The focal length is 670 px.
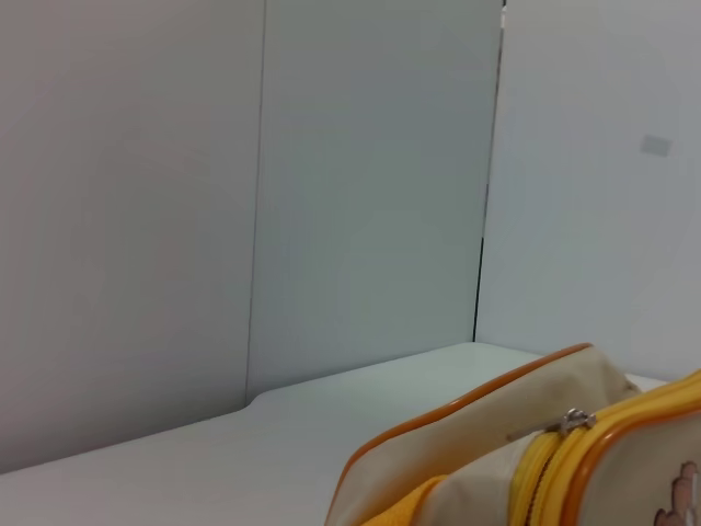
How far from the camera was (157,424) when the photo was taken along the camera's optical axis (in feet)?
1.763

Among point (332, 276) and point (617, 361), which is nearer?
point (332, 276)

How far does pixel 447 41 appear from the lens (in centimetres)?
79.4

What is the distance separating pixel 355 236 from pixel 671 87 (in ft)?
1.315

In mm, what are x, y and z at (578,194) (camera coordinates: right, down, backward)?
(291, -89, -831)

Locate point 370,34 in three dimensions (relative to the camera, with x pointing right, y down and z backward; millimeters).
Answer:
(28, -239, -692)

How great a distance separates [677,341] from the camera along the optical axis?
2.526ft

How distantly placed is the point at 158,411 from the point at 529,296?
522mm

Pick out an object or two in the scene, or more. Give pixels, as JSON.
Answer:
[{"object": "zipper", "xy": [538, 470]}, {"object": "bag", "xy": [482, 450]}]

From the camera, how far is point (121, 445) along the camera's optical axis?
486mm

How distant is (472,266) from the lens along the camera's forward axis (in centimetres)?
89.7

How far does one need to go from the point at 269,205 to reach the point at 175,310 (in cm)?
13.4

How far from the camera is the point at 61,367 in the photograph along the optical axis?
472 millimetres

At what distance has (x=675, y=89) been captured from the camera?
0.760m

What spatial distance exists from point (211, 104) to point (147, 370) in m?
0.222

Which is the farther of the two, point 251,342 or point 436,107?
point 436,107

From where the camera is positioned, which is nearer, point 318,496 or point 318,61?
point 318,496

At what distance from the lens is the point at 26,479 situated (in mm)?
423
